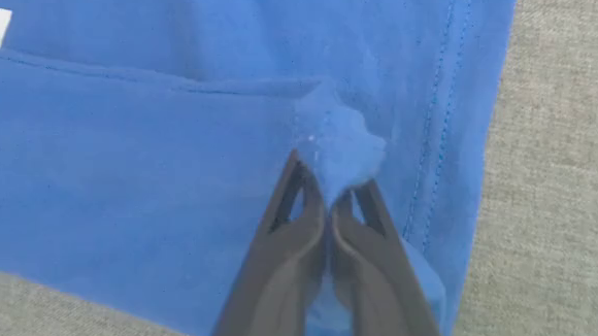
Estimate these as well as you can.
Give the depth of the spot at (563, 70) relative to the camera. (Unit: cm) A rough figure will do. 13 cm
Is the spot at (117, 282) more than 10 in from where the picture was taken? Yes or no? No
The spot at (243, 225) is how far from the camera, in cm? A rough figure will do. 14 cm
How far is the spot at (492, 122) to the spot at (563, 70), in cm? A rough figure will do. 2 cm
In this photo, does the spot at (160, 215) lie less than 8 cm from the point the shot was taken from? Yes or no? No
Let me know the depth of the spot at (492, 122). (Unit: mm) 138 mm
